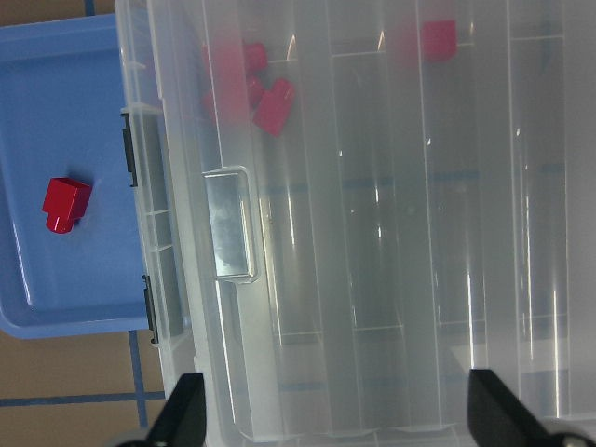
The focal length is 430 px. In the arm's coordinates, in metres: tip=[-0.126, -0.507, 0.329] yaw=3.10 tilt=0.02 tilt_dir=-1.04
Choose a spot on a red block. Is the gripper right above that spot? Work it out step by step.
Red block: at (65, 206)
Spot straight below the gripper: (317, 248)
Offset right in the image ≈ -0.270 m
Offset up in the image ≈ 0.055 m
Image right, in the arm's axes = (cos(yaw), sin(yaw)) = (cos(3.10), sin(3.10)) = (-0.999, 0.042)
Image up, in the arm's axes = (-sin(yaw), cos(yaw)) = (-0.042, -0.999)
Move = offset right × image right + offset up × image up = -0.270 × (-0.999, 0.042) + 0.055 × (-0.042, -0.999) = (0.267, -0.066) m
Target = tip + move = (-0.126, -0.507) + (0.267, -0.066) = (0.141, -0.573) m
Length of the move = √(0.267² + (-0.066)²) = 0.275 m
Lined up (within 0.02 m)? 0.275 ≥ 0.02, so no
